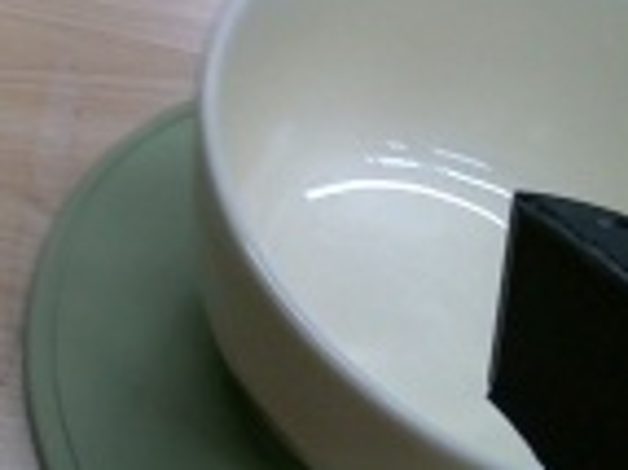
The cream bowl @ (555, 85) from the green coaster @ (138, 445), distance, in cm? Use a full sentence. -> Measured point to point, the cream bowl @ (555, 85) and the green coaster @ (138, 445) are 11.8 centimeters apart.
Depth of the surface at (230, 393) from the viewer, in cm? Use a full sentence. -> The surface at (230, 393) lies at roughly 19.3 centimeters from the camera.
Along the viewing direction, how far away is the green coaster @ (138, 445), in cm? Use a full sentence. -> The green coaster @ (138, 445) appears at a camera distance of 18.0 centimeters.
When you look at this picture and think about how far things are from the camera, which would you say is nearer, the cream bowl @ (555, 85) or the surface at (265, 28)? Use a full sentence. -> Between the cream bowl @ (555, 85) and the surface at (265, 28), the one more in the foreground is the surface at (265, 28).
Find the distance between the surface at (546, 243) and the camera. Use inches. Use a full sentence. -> Seen from the camera, the surface at (546, 243) lies at a depth of 3.8 inches.
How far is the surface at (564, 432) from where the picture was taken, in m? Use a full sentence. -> In camera coordinates, the surface at (564, 432) has a depth of 0.097 meters.
